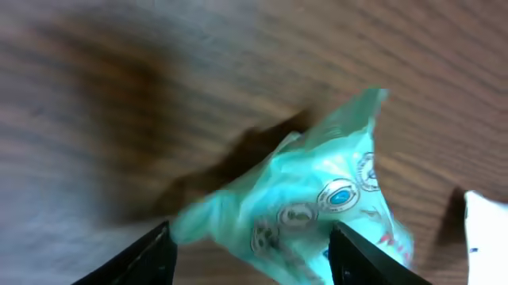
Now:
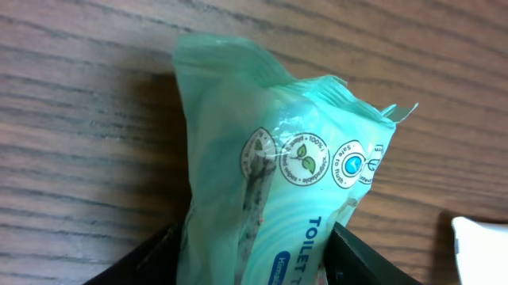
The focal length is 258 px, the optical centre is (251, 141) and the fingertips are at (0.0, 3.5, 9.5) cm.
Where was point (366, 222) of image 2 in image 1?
[407, 190]
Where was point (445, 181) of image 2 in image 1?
[462, 164]
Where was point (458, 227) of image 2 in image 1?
[469, 198]
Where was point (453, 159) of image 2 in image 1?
[471, 148]
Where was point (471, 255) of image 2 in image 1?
[478, 224]
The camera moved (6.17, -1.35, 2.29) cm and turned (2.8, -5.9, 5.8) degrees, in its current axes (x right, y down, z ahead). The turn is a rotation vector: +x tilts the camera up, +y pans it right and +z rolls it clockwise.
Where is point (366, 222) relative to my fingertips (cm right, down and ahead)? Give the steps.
Same point in image 1: (407, 190)
Lens distortion: small
Without the rotation = (407, 190) rotated by (-2.8, 5.9, -5.8) degrees = (453, 188)
Parallax in x = 453 - 366 = 87 px
Pixels from centre = 453 - 251 = 202 px
Depth = (focal length * move right - pixels from centre * move ahead) / parallax = (258 * 6.17 - 202 * 2.29) / 87 = (1591.86 - 462.58) / 87 = 1129.28 / 87 = 13.0 cm
Right of the camera = (x - centre x) * depth / focal length = (366 - 251) * 13.0 / 258 = 5.8 cm
Down from the camera = (y - centre y) * depth / focal length = (222 - 141) * 13.0 / 258 = 4.1 cm
From the fingertips = (right, down, depth) - fingertips = (5.8, 4.1, 13.0) - (0.0, 3.5, 9.5) = (5.8, 0.6, 3.5) cm
Between the fingers? no
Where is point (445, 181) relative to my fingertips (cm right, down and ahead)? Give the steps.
Same point in image 1: (462, 164)
Lens distortion: small
Without the rotation = (462, 164) rotated by (-2.8, 5.9, -5.8) degrees = (514, 155)
Parallax in x = 514 - 445 = 69 px
Pixels from centre = 514 - 251 = 263 px
Depth = (focal length * move right - pixels from centre * move ahead) / parallax = (258 * 6.17 - 263 * 2.29) / 69 = (1591.86 - 602.27) / 69 = 989.59 / 69 = 14.3 cm
Right of the camera: about 10.9 cm
Down from the camera: about 2.3 cm
From the fingertips = (right, down, depth) - fingertips = (10.9, 2.3, 14.3) - (0.0, 3.5, 9.5) = (10.9, -1.2, 4.8) cm
Between the fingers? no
